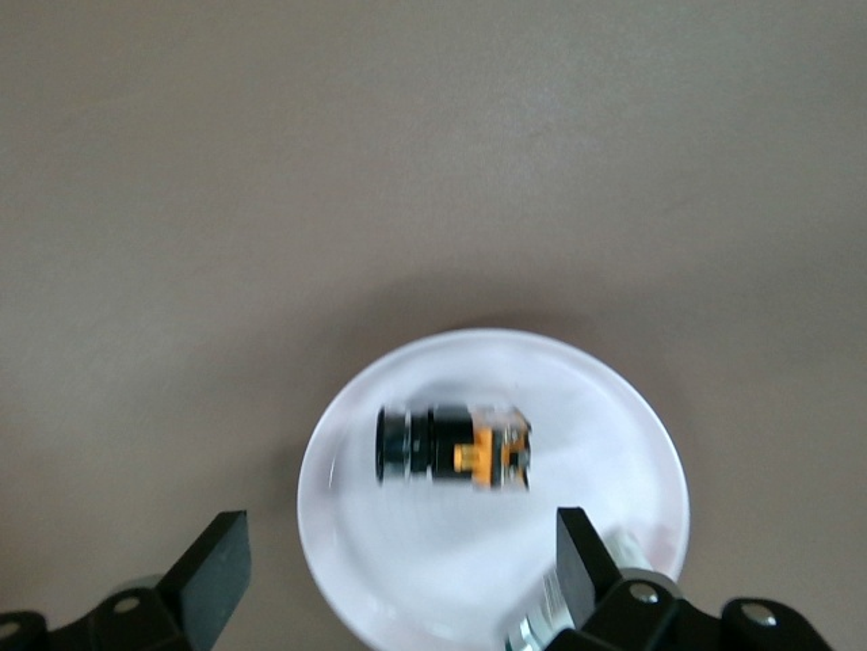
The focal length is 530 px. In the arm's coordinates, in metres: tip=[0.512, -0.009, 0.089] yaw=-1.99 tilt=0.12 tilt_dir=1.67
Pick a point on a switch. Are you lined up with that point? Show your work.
Switch: pixel (455, 445)
Where the gripper would land: (426, 437)
Error right in the picture ~ 0.013 m
Error up in the picture ~ -0.002 m
Picture right, in the arm's axes = (cos(yaw), sin(yaw)) = (cos(-1.99), sin(-1.99)) = (-0.407, -0.913)
Picture up, in the arm's axes = (-sin(yaw), cos(yaw)) = (0.913, -0.407)
Move = error right * picture right + error up * picture up = 0.013 * (-0.407, -0.913) + (-0.002) * (0.913, -0.407) = (-0.007, -0.011) m
New position = tip + move = (0.512, -0.009) + (-0.007, -0.011) = (0.505, -0.020) m
Distance to move = sqrt((-0.007)**2 + (-0.011)**2) = 0.013 m
Lined up (within 0.02 m)? 0.013 < 0.02, so yes
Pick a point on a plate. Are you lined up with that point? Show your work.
Plate: pixel (405, 543)
Where the gripper would land: (426, 437)
Error right in the picture ~ -0.017 m
Error up in the picture ~ -0.073 m
Picture right, in the arm's axes = (cos(yaw), sin(yaw)) = (cos(-1.99), sin(-1.99)) = (-0.407, -0.913)
Picture up, in the arm's axes = (-sin(yaw), cos(yaw)) = (0.913, -0.407)
Move = error right * picture right + error up * picture up = -0.017 * (-0.407, -0.913) + (-0.073) * (0.913, -0.407) = (-0.060, 0.045) m
New position = tip + move = (0.512, -0.009) + (-0.060, 0.045) = (0.452, 0.036) m
Distance to move = sqrt((-0.060)**2 + 0.045**2) = 0.075 m
Lined up (within 0.02 m)? 0.075 >= 0.02, so no
